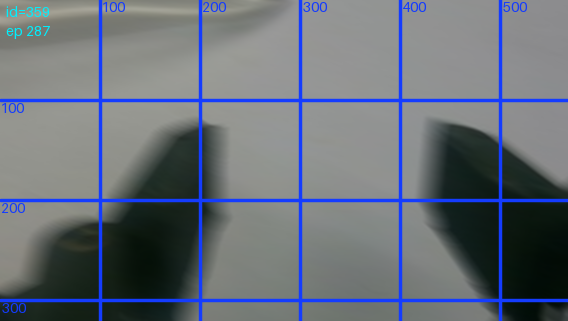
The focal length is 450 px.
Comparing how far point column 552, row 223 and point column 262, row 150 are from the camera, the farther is point column 262, row 150.
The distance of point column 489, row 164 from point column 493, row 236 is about 13 mm.
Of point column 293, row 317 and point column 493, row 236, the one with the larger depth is point column 293, row 317.
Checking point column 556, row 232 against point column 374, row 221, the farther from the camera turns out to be point column 374, row 221.
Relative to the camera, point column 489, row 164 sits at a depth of 80 mm.
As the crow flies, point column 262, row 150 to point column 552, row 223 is 131 mm.
